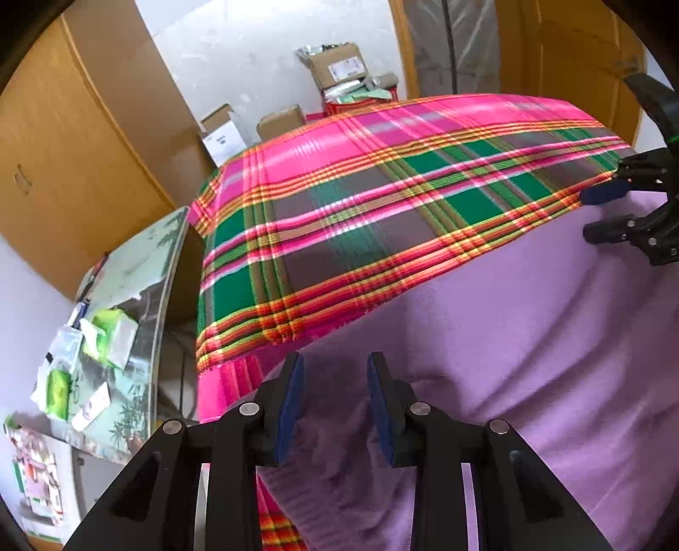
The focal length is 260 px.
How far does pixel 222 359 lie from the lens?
0.16m

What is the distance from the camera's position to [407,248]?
0.18m

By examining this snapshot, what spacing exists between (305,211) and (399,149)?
0.13m

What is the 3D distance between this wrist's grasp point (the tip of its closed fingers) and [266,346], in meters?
0.05

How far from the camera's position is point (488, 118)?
0.27 meters

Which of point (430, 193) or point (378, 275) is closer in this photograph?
point (378, 275)

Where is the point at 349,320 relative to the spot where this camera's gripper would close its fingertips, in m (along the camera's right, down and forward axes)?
(0.007, -0.017, 0.027)

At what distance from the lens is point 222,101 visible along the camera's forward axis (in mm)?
831

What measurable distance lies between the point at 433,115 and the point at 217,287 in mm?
345

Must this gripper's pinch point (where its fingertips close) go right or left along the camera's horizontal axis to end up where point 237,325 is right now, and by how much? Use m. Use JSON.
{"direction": "left", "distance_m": 0.068}

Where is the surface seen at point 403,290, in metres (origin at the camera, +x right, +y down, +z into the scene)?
(0.040, 0.000, 0.160)

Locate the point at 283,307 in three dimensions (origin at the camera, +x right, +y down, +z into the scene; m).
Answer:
(-0.037, 0.011, 0.171)

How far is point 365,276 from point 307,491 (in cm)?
13.3

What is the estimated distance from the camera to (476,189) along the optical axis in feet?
0.64

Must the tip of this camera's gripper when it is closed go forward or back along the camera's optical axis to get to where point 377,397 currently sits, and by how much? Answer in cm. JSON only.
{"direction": "back", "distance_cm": 3.7}

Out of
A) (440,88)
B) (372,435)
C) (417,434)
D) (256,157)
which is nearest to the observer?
(417,434)

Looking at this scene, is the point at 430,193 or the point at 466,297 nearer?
the point at 466,297

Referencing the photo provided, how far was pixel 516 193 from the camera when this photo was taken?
0.601ft

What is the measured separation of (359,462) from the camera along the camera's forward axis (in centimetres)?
10.4

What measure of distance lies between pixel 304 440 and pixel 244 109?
4.050ft

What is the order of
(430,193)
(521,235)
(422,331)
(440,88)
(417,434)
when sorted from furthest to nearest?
(440,88), (430,193), (521,235), (422,331), (417,434)

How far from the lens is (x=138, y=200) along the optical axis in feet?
1.83

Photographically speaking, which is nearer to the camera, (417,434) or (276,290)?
(417,434)

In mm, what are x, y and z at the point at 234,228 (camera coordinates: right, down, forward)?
(-96, -58, 222)

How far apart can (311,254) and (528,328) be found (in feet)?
0.51

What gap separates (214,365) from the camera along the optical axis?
0.16 m

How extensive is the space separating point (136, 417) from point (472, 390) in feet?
1.50
